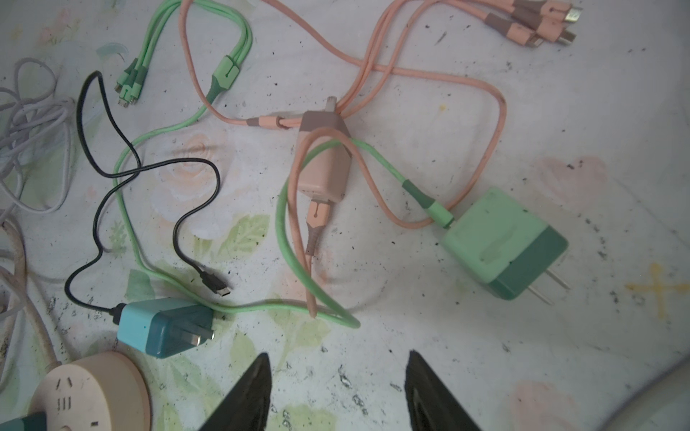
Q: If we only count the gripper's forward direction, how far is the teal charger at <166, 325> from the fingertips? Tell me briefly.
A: Approximately 54 mm.
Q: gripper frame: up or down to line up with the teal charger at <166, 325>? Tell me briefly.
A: Shift down.
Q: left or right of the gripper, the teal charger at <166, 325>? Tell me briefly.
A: It's left for the teal charger at <166, 325>.
